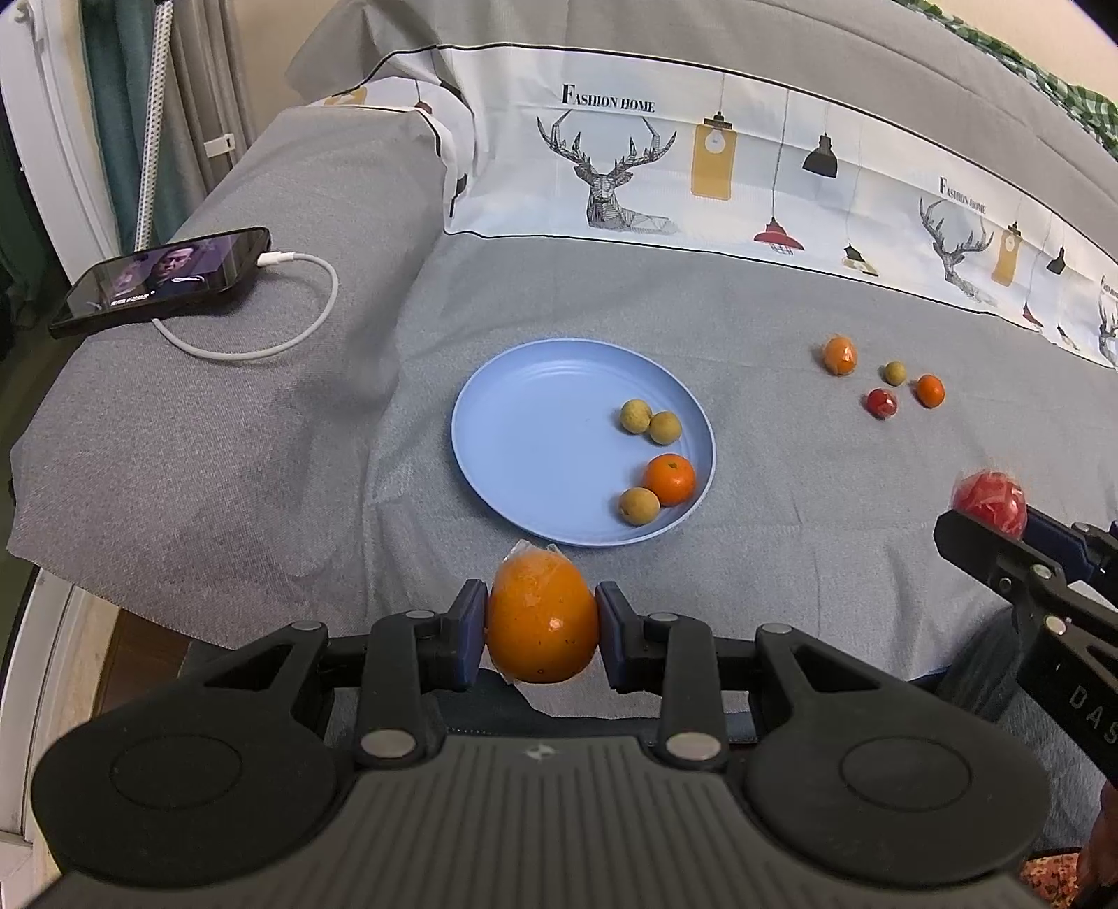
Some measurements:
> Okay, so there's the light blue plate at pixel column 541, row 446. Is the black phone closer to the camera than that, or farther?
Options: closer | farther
closer
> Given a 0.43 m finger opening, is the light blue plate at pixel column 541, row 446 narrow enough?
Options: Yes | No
Yes
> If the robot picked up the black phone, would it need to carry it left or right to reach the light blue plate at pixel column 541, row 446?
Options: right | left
right
